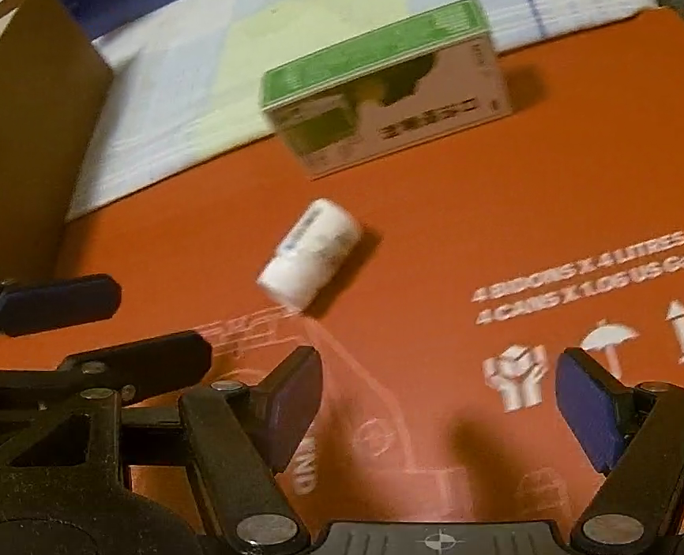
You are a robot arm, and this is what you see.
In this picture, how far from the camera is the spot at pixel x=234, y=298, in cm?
29.9
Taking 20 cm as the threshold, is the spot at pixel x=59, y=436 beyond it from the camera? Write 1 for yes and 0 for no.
0
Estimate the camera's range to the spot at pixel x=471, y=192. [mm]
271
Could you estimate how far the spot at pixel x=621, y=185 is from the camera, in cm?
23.8
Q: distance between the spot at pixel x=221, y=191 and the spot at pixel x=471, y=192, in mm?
152
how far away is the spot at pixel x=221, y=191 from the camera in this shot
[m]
0.344
